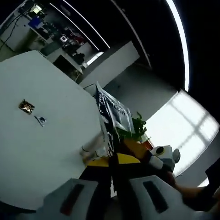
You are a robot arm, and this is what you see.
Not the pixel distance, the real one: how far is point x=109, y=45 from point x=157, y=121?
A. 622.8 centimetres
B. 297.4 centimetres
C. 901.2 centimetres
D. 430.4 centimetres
D. 430.4 centimetres
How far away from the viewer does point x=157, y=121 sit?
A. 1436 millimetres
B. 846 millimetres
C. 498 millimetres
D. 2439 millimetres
D. 2439 millimetres
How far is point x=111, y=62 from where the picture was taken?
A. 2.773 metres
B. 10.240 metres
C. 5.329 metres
A. 2.773 metres
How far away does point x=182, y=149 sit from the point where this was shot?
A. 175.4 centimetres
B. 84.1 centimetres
A. 175.4 centimetres
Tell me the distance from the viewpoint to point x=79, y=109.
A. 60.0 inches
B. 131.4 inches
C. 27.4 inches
C. 27.4 inches
